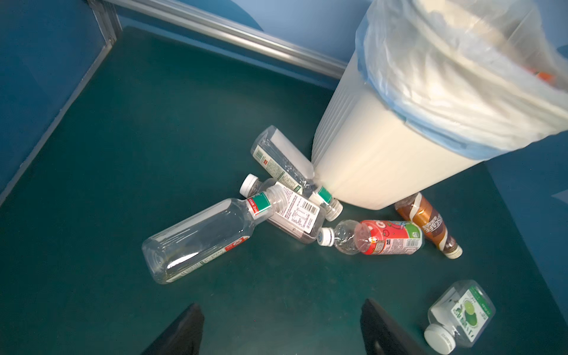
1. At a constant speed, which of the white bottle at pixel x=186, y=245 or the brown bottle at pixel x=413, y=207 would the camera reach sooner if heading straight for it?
the white bottle
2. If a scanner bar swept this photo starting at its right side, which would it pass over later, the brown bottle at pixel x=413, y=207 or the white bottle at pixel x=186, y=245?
the white bottle
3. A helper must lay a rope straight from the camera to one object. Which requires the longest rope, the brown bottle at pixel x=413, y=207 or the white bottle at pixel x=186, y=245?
the brown bottle
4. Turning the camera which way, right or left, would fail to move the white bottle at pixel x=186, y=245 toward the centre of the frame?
right
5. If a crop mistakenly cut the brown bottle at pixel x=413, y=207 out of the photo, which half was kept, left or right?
left
